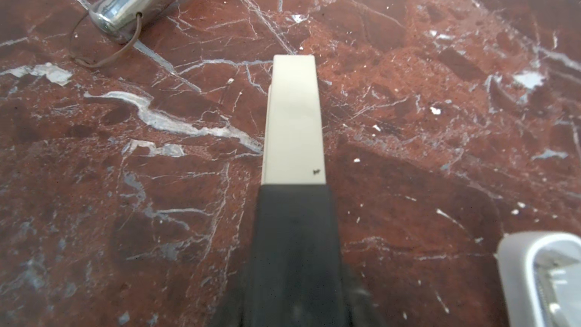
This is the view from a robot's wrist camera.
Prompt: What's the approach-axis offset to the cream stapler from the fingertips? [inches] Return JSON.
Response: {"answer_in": 1.5}

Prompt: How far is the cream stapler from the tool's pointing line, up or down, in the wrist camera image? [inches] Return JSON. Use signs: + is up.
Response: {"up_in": 1.6}

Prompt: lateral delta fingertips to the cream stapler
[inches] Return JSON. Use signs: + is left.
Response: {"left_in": -0.1}

